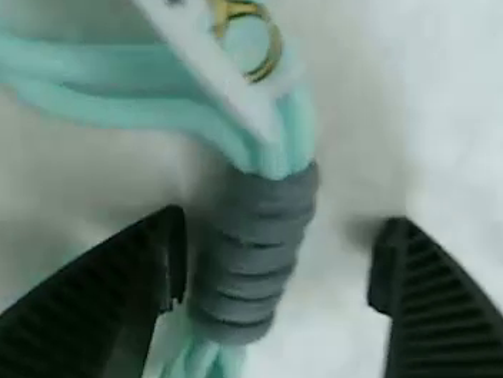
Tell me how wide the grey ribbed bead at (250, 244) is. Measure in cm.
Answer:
2.0 cm
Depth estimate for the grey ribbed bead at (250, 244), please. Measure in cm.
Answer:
12.6 cm
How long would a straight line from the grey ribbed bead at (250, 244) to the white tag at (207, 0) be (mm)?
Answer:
50 mm
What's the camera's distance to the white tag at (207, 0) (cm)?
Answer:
10.0 cm
